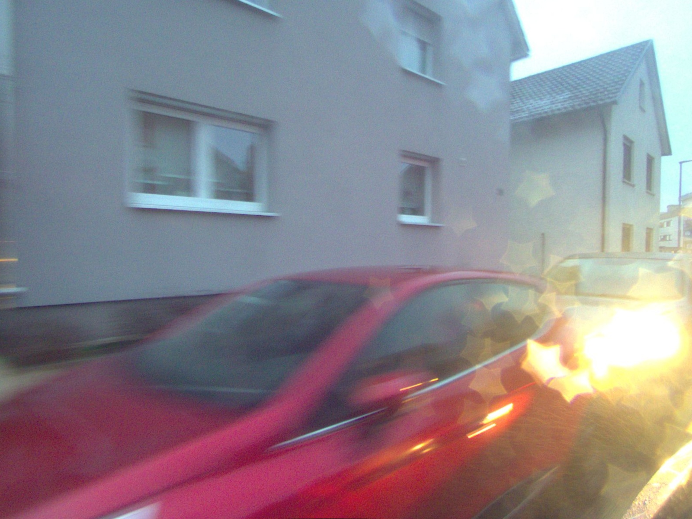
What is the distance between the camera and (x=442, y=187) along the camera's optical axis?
8.73 meters

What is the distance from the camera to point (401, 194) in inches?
309

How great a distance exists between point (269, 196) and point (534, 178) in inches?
454

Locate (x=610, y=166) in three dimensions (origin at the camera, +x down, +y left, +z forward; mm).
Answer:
(-2677, -7888, 13102)

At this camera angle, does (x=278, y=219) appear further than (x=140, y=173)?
Yes

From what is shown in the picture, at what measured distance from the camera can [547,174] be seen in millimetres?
14505

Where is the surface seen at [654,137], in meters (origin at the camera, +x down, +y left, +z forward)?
(-4.57, -11.99, 17.13)

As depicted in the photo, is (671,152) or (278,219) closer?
(278,219)

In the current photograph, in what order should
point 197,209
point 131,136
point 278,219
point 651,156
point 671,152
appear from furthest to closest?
point 671,152, point 651,156, point 278,219, point 197,209, point 131,136

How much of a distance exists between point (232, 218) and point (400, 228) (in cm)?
334

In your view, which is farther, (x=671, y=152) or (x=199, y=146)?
(x=671, y=152)

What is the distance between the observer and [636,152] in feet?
50.0

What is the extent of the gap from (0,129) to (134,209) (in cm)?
140

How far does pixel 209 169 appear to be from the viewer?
18.9ft

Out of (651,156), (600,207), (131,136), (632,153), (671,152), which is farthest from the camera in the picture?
(671,152)

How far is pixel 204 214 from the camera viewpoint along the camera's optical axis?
545cm

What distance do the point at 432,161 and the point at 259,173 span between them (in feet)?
13.3

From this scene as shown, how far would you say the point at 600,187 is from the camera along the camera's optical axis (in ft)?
43.7

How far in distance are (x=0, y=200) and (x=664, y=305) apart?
6.23 m

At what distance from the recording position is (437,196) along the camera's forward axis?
876 cm

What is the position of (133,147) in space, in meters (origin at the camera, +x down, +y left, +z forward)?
(-1.30, 2.57, 5.09)

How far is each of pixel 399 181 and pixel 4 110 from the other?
6.39 m

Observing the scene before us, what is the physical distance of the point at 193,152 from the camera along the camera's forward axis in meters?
5.64
